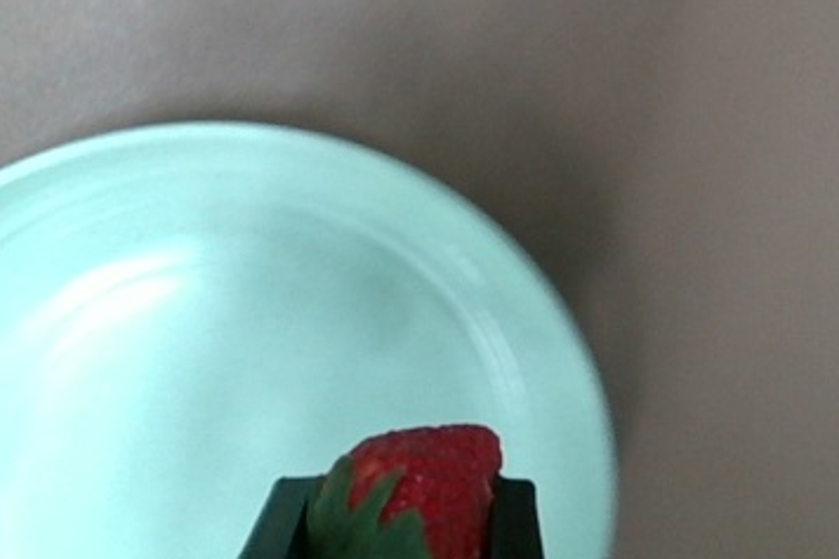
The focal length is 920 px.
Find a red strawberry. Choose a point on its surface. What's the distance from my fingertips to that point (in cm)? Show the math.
Where the fingertips would meet: at (400, 532), depth ~ 16.4 cm
Red strawberry: at (432, 489), depth ~ 13.9 cm
Forward = object depth - fingertip depth = 13.9 - 16.4 = -2.5 cm
Right of the fingertips ~ 0.7 cm
Down from the fingertips ~ -1.6 cm
Total distance = sqrt(forward**2 + right**2 + down**2) = sqrt((-2.5)**2 + 0.7**2 + (-1.6)**2) = 3.0 cm
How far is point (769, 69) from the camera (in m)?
0.250
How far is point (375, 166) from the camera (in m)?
0.214
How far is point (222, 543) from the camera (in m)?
0.240
